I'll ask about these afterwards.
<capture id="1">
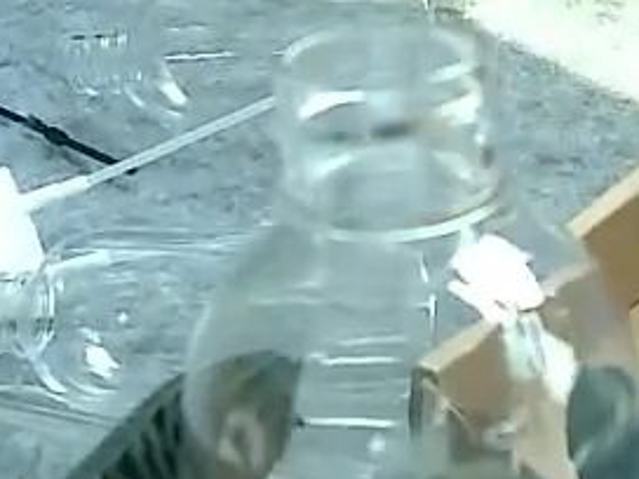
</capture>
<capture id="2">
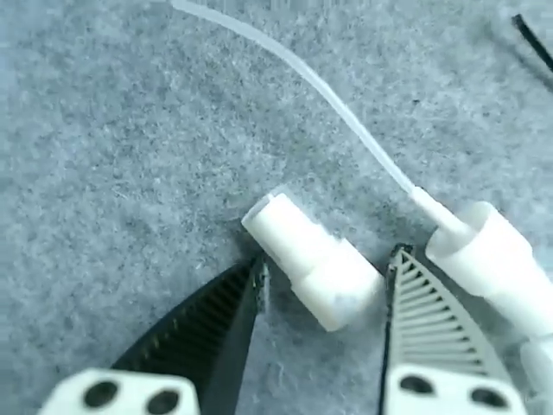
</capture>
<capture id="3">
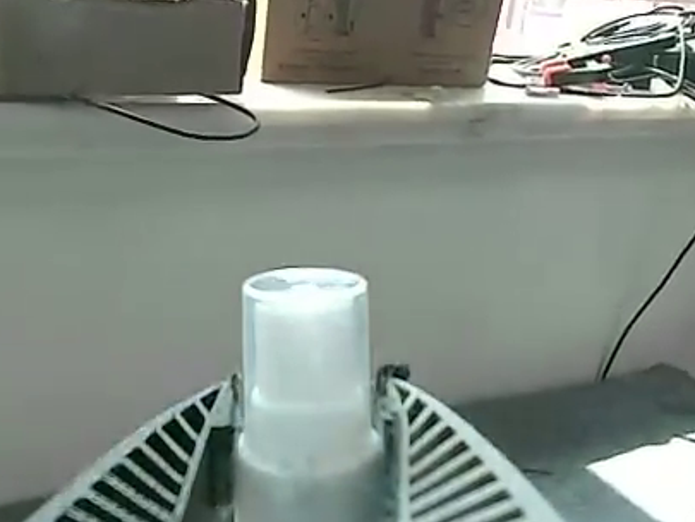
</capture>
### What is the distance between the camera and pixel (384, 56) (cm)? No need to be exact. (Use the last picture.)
56 centimetres

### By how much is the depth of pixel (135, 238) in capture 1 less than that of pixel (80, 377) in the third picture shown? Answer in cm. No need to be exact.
18 centimetres

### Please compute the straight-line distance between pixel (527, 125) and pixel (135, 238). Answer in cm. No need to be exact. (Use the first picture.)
12 centimetres

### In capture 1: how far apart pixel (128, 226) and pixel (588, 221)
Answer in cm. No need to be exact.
14 centimetres

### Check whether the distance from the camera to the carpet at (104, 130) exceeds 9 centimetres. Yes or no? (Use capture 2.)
yes

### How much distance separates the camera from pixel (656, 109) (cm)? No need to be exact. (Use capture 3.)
63 centimetres

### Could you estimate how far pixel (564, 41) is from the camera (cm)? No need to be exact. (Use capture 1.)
35 centimetres

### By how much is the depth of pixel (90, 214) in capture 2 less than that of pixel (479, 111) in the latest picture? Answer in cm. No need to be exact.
42 centimetres

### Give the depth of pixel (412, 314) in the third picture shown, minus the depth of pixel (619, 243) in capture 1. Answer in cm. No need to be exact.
38 centimetres

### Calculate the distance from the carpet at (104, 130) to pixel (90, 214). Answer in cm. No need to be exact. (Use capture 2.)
3 centimetres

